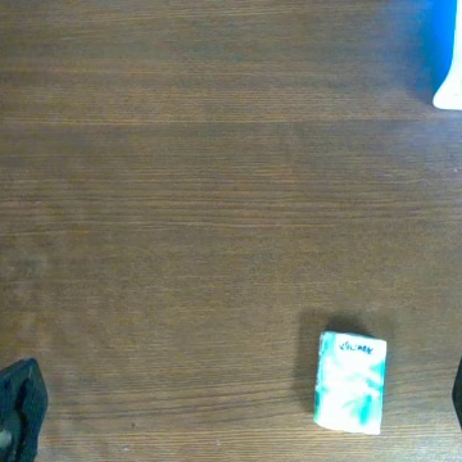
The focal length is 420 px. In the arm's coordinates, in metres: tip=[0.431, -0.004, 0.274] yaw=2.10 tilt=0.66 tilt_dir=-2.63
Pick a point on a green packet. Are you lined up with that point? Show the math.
Green packet: pixel (352, 353)
Spot straight below the gripper: (247, 334)
Gap right in the picture ≈ 0.087 m
Gap up in the picture ≈ -0.013 m
Picture right, in the arm's axes = (cos(yaw), sin(yaw)) = (cos(2.10), sin(2.10)) = (-0.505, 0.863)
Picture up, in the arm's axes = (-sin(yaw), cos(yaw)) = (-0.863, -0.505)
Move = gap right × picture right + gap up × picture up = 0.087 × (-0.505, 0.863) + (-0.013) × (-0.863, -0.505) = (-0.033, 0.082) m
Goal = tip + move = (0.431, -0.004) + (-0.033, 0.082) = (0.398, 0.078) m
Distance to move = √((-0.033)² + 0.082²) = 0.088 m
Lined up (within 0.02 m)? 0.088 ≥ 0.02, so no
